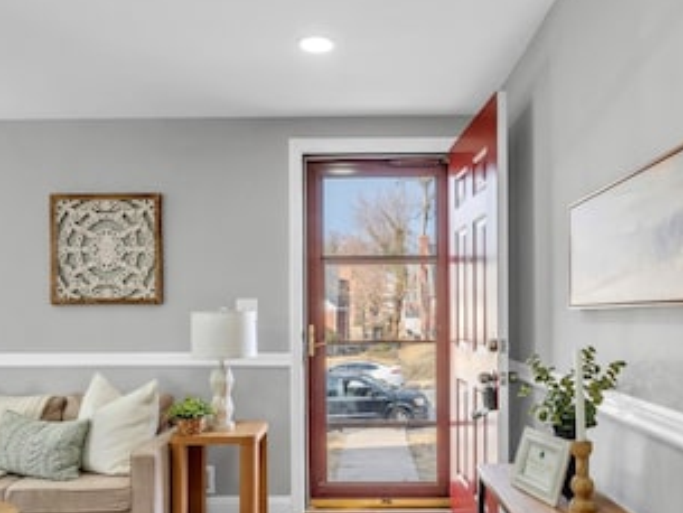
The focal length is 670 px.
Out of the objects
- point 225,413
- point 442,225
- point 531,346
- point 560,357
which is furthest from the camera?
point 442,225

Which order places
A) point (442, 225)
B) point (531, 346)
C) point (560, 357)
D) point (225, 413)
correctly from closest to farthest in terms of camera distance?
point (560, 357) < point (531, 346) < point (225, 413) < point (442, 225)

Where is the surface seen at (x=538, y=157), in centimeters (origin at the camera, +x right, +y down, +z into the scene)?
(81, -40, 278)

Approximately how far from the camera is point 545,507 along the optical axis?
1.72 m

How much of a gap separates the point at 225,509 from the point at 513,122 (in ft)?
8.67

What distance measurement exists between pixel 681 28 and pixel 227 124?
9.65 feet

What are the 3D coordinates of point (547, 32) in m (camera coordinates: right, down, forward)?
(0.80, -0.85, 2.64)

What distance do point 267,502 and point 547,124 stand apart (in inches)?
100

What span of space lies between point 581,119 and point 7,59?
2.53 meters

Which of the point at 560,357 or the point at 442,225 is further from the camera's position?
the point at 442,225

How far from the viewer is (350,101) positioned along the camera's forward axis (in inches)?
147

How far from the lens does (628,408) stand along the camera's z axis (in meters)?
1.73

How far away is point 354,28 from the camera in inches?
110

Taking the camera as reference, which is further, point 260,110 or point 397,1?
point 260,110

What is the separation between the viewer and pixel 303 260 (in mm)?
3978

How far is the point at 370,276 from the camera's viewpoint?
4155 millimetres

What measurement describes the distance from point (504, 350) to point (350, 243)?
5.10 feet

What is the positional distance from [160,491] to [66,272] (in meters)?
1.56

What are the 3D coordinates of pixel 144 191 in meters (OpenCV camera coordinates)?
(-1.16, -0.37, 4.06)

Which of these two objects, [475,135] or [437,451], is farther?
[437,451]

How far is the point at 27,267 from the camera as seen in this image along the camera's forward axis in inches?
159

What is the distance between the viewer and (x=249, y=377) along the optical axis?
12.9 ft

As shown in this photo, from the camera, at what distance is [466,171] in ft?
11.3
